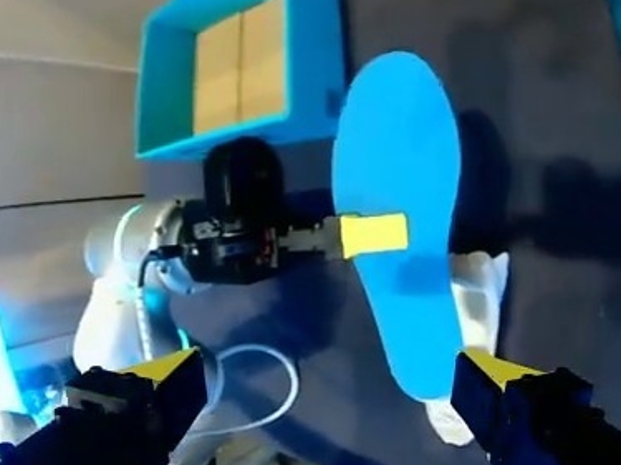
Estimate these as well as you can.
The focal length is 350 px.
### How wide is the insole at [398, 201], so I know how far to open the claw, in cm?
~6.8 cm

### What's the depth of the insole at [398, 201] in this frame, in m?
~0.219 m

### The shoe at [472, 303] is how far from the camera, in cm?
~36.4 cm

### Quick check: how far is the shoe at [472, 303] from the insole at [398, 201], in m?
~0.212 m

